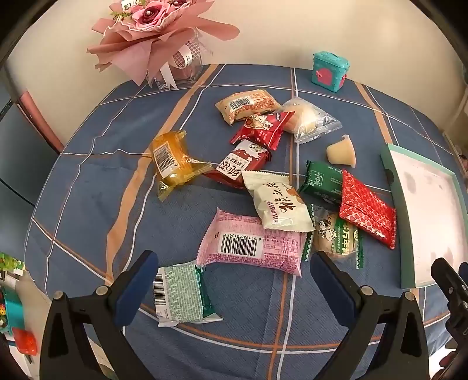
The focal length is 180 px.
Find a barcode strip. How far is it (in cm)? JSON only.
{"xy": [234, 245], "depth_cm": 15.9}
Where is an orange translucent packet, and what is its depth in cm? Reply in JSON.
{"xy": [176, 168], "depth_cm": 19.7}
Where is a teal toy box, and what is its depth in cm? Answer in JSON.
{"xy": [330, 67], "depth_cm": 26.8}
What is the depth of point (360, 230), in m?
0.167
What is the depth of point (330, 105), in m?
0.287
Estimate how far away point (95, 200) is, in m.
0.237
